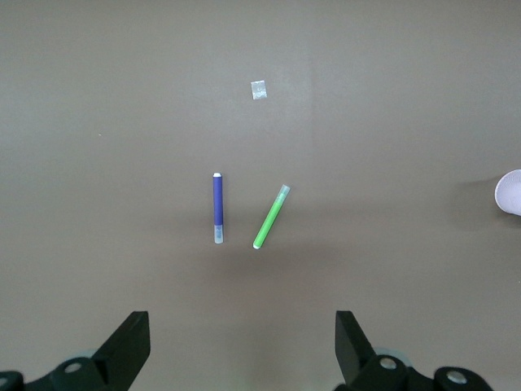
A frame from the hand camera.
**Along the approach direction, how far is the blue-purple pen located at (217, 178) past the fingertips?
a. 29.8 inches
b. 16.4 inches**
b

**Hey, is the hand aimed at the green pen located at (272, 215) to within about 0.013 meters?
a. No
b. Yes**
a

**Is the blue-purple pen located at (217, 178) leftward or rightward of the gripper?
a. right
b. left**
b

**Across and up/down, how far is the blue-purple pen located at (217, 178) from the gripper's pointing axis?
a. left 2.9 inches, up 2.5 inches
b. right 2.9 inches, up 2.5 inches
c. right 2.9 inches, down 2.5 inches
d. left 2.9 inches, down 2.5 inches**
a

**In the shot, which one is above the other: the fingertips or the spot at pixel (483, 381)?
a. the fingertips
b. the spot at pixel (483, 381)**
a

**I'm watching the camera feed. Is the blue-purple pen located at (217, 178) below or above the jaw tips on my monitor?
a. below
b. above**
b

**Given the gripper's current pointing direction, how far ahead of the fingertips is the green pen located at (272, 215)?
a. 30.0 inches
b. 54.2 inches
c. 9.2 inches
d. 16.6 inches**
d

